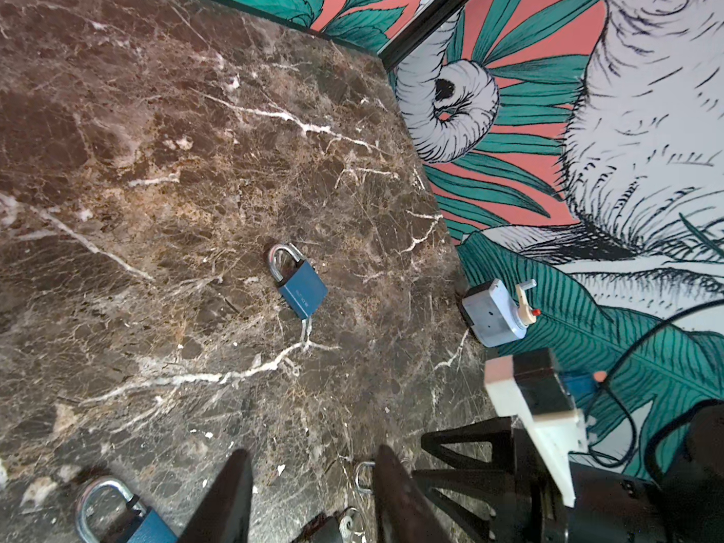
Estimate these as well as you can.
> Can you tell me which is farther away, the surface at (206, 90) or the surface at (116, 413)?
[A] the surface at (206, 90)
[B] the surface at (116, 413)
[A]
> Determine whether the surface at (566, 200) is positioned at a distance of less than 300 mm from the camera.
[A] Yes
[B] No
[B]
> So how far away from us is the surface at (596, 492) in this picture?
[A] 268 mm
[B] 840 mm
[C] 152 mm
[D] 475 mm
[A]
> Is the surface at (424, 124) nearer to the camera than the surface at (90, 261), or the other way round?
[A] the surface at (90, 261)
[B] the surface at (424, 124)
[A]
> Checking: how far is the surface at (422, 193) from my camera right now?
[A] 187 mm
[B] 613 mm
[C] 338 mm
[B]
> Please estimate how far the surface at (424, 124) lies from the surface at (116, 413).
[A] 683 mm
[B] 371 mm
[A]
